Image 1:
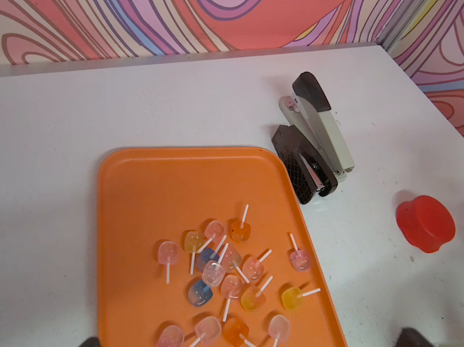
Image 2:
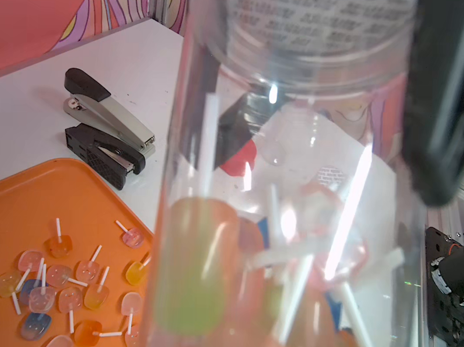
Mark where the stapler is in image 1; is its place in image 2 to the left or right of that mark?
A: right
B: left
B: left
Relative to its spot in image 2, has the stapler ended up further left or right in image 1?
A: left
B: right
B: right
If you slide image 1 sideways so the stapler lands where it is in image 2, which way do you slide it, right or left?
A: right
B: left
B: left
